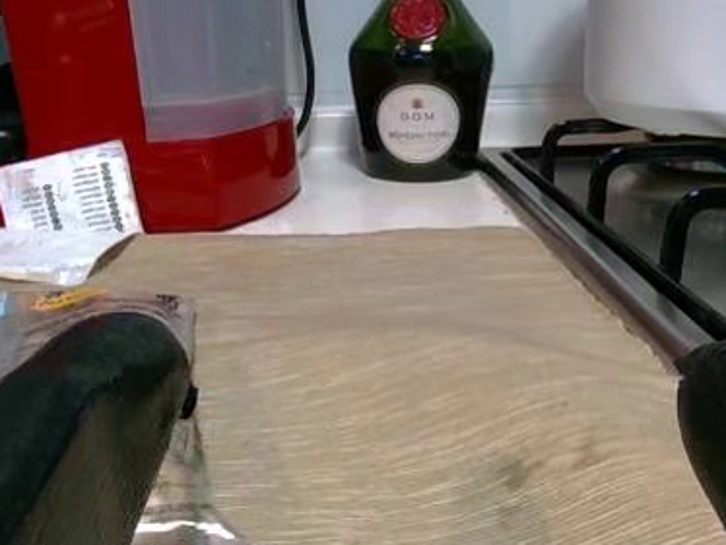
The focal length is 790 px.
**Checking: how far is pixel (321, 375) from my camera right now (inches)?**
9.6 in.

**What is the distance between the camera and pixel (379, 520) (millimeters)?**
172 mm.

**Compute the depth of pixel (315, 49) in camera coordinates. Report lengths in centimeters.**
58.8 cm.

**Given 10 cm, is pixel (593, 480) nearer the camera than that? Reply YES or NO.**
NO.

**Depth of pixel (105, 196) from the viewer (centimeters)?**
40.4 cm.

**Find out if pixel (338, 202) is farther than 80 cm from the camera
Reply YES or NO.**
NO.

